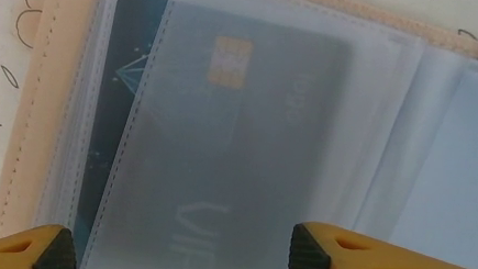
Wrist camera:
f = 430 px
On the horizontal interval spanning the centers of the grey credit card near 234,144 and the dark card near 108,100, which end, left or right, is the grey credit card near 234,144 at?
right
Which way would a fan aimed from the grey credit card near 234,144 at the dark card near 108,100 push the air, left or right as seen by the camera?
left
